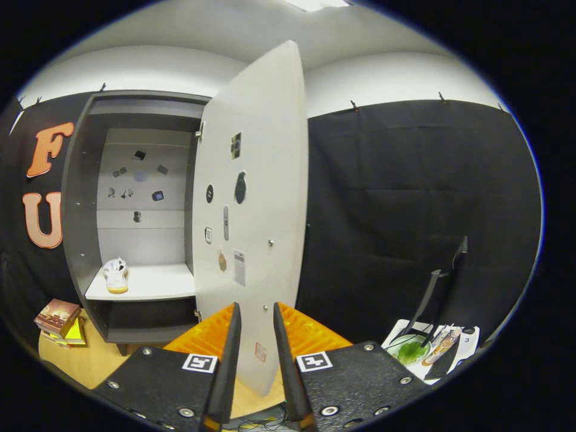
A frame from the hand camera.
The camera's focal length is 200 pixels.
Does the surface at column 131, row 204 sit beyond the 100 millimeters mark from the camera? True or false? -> True
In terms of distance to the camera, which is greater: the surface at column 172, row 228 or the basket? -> Basket not found
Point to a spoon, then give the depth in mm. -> Not in this picture
